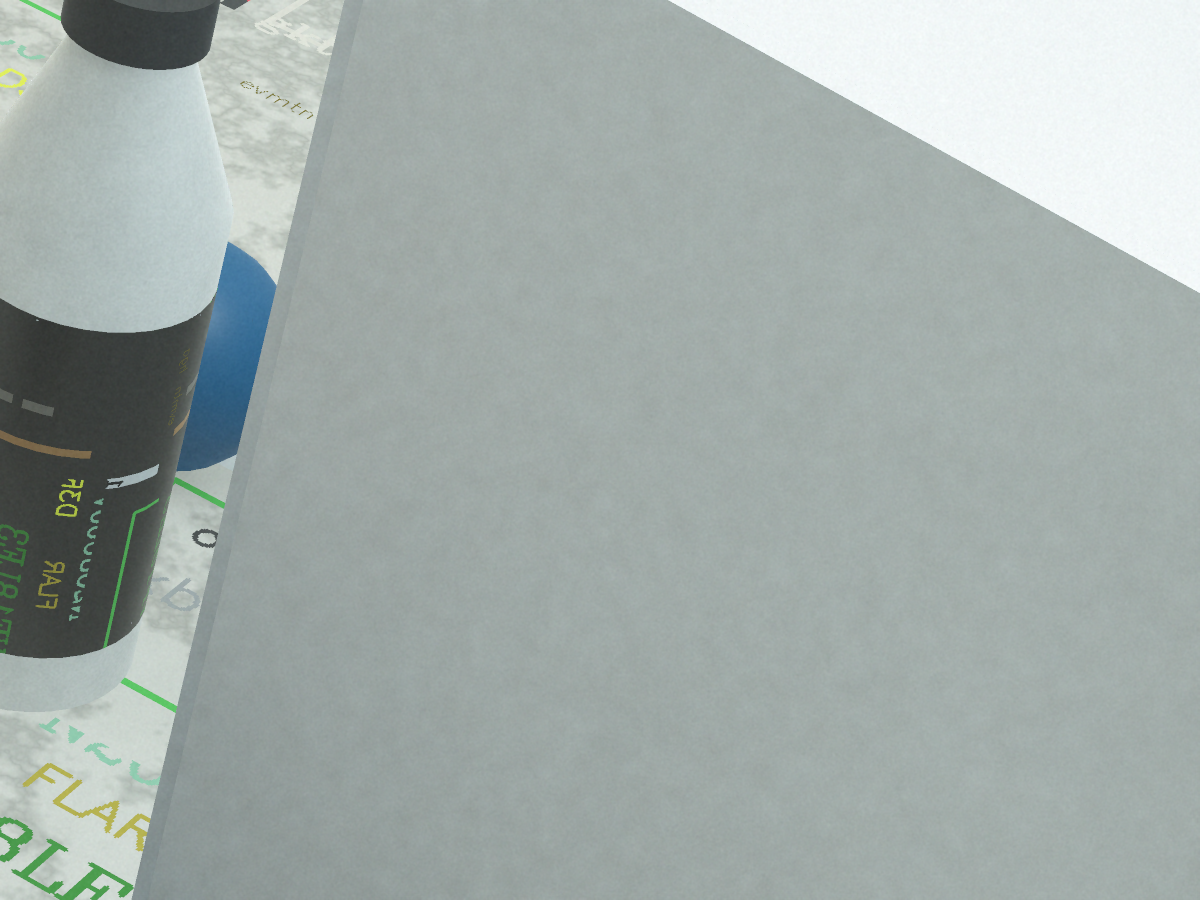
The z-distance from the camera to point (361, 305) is 51.4 cm.
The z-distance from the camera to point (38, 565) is 79.3 cm.
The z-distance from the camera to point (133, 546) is 80.3 cm.
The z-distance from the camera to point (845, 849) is 50.0 cm.
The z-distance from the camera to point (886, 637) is 48.4 cm.
